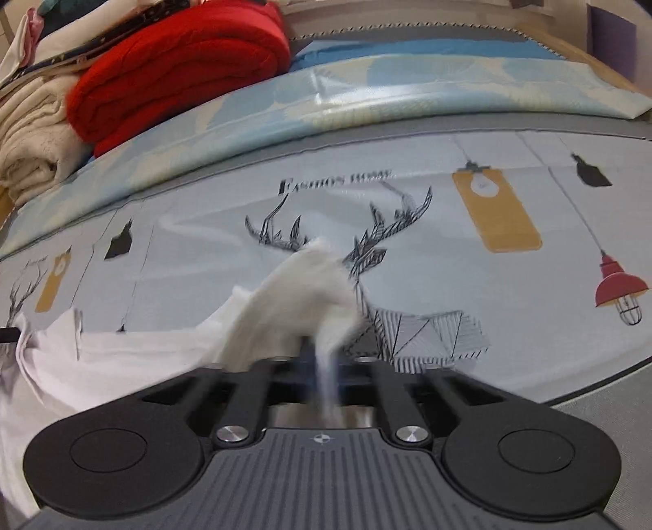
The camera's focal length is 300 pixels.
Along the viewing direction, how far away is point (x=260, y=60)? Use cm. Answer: 47.7 centimeters
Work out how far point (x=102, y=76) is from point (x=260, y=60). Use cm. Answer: 35.5 centimeters
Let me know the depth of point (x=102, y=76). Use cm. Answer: 41.5 centimeters
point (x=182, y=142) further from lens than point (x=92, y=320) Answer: yep
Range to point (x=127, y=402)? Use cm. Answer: 6.0 centimeters
